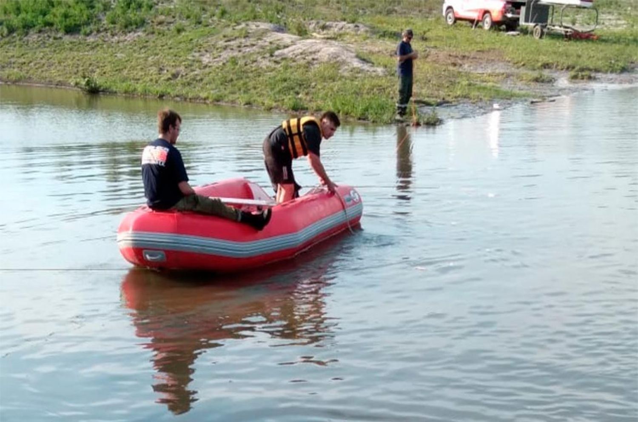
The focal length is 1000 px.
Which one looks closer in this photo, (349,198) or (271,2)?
(349,198)

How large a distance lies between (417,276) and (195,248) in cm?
219

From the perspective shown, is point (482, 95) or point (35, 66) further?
point (35, 66)

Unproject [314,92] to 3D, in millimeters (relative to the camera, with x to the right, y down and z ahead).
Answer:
(-97, -2824, 23859)

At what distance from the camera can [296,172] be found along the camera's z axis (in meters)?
15.3

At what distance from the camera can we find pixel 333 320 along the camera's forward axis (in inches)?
339

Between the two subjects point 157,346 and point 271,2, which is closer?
point 157,346

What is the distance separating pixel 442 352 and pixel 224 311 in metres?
2.18

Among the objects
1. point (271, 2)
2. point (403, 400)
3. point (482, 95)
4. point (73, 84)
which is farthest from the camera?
point (271, 2)

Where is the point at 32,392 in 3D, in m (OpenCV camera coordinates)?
(-2.05, 1.30, 7.15)

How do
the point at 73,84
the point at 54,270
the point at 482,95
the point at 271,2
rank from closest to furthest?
1. the point at 54,270
2. the point at 482,95
3. the point at 73,84
4. the point at 271,2

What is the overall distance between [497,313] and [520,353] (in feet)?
3.18

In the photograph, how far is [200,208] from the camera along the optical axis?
9.75 meters

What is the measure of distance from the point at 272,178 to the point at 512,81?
17775 millimetres

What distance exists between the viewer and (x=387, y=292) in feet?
30.5

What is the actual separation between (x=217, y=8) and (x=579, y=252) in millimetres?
25764

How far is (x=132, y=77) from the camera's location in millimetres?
28359

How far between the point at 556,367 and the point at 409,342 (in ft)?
3.90

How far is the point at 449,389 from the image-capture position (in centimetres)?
703

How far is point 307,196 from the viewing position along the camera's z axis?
11172 mm

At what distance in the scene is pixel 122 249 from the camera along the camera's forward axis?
9.80 m

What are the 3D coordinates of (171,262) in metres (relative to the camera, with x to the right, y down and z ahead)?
(-1.45, 0.50, 9.77)

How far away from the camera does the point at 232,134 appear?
19344 millimetres
